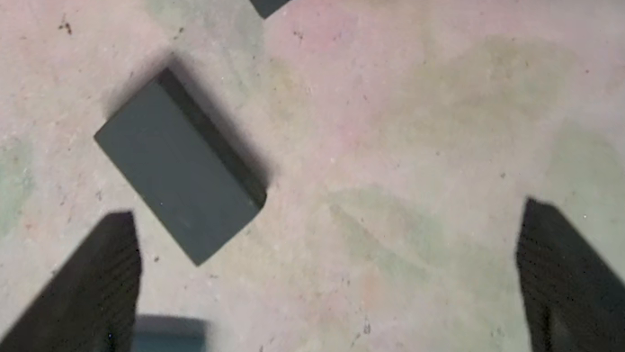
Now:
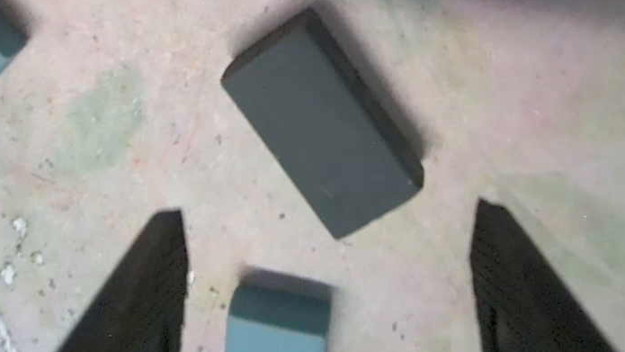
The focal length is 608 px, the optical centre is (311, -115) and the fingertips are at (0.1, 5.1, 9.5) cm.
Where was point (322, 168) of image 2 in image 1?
[181, 203]
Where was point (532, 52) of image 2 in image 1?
[341, 84]
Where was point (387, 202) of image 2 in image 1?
[234, 224]
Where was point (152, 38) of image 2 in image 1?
[39, 111]
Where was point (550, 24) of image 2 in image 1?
[351, 59]
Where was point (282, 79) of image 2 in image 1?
[143, 126]
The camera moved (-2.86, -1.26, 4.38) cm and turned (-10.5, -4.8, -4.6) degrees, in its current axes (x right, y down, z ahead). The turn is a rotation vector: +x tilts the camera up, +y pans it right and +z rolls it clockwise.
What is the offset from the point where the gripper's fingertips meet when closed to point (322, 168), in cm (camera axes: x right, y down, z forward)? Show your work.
Match in image 1: (181, 203)
Lens distortion: small
Without the rotation = (181, 203) rotated by (10.5, 4.8, 4.6) degrees = (222, 61)
Parallax in y = 61 - 168 = -107 px
Pixels from centre = 61 - (-115) = 176 px
Depth = (focal length * move down - pixels from centre * move ahead) / parallax = (608 * (-1.26) - 176 * 4.38) / (-107) = (-766.08 - 770.88) / (-107) = -1536.96 / (-107) = 14.4 cm
Right of the camera ≈ 0.2 cm
Down from the camera ≈ 6.2 cm
Offset = (right, down, depth) - fingertips = (0.2, 6.2, 14.4) - (0.1, 5.1, 9.5) = (0.1, 1.1, 4.9) cm
If I closed now, would that point be between the fingertips? no
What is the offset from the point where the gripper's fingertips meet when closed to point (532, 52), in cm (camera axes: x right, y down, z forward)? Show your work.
Match in image 1: (341, 84)
Lens distortion: small
Without the rotation = (341, 84) rotated by (10.5, 4.8, 4.6) degrees = (379, -29)
Parallax in x = 379 - 532 = -153 px
Pixels from centre = 379 - 311 = 68 px
Depth = (focal length * move right - pixels from centre * move ahead) / parallax = (608 * (-2.86) - 68 * 4.38) / (-153) = (-1738.88 - 297.84) / (-153) = -2036.72 / (-153) = 13.3 cm
Right of the camera ≈ 4.8 cm
Down from the camera ≈ 3.4 cm
Offset = (right, down, depth) - fingertips = (4.8, 3.4, 13.3) - (0.1, 5.1, 9.5) = (4.7, -1.7, 3.8) cm
If I closed now, would that point be between the fingertips? no
